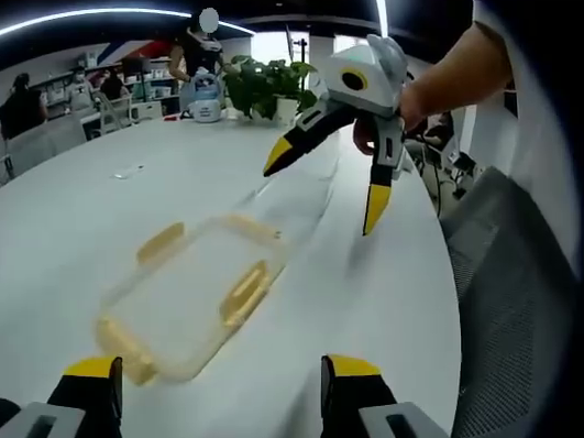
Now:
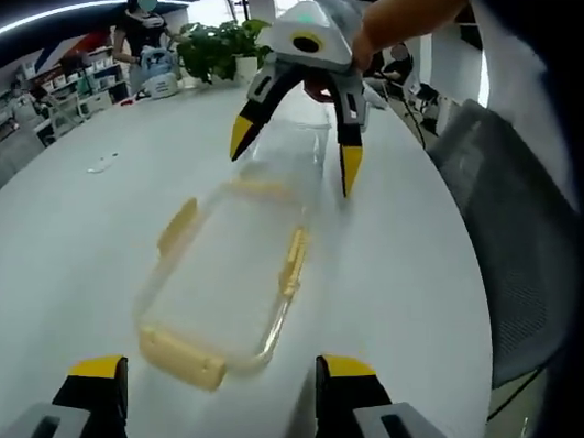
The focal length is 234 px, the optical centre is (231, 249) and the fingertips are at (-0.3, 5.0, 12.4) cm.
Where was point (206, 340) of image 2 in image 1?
[148, 342]
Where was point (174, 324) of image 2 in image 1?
[128, 323]
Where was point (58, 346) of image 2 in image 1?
[33, 321]
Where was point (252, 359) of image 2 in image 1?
[180, 371]
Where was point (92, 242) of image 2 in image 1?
[92, 239]
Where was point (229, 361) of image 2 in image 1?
[160, 366]
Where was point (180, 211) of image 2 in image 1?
[164, 231]
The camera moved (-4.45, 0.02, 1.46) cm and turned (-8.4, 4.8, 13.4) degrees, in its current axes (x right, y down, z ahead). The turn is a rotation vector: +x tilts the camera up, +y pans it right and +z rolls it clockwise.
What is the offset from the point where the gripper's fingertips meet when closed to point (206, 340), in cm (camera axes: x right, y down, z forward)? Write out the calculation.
Same point in image 1: (148, 342)
Lens distortion: too large to triangulate
Depth by eye ≈ 15.4 cm
Right of the camera ≈ -1.7 cm
Down from the camera ≈ 6.3 cm
From the fingertips = (right, down, depth) - fingertips = (-1.7, 6.3, 15.4) - (-0.3, 5.0, 12.4) = (-1.4, 1.3, 3.0) cm
Would closing now pinch that exact spot? no
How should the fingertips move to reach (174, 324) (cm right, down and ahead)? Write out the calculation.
Same point in image 1: (128, 323)
Lens distortion: too large to triangulate
Depth by eye ≈ 16.4 cm
Right of the camera ≈ -4.2 cm
Down from the camera ≈ 5.5 cm
From the fingertips = (right, down, depth) - fingertips = (-4.2, 5.5, 16.4) - (-0.3, 5.0, 12.4) = (-3.9, 0.5, 4.0) cm
Would closing now pinch that exact spot? no
